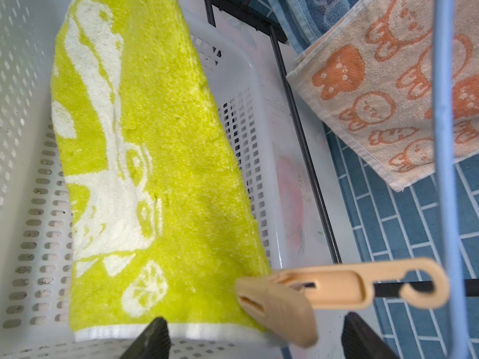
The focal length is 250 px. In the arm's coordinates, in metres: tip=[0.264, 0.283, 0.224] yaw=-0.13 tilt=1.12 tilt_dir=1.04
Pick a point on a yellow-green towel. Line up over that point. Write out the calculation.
Yellow-green towel: at (166, 242)
Going straight down, the gripper lands at: (165, 327)
Gap right in the image ≈ -0.005 m
Gap up in the image ≈ 0.050 m
Image right, in the arm's axes = (cos(yaw), sin(yaw)) = (cos(-0.13), sin(-0.13)) = (0.992, -0.130)
Image up, in the arm's axes = (-sin(yaw), cos(yaw)) = (0.130, 0.992)
Move = gap right * image right + gap up * image up = -0.005 * (0.992, -0.130) + 0.050 * (0.130, 0.992) = (0.002, 0.050) m
Target = tip + move = (0.264, 0.283) + (0.002, 0.050) = (0.266, 0.333) m
Distance to move = sqrt(0.002^2 + 0.050^2) = 0.050 m
Lined up to begin with (within 0.02 m)? 0.050 >= 0.02, so no
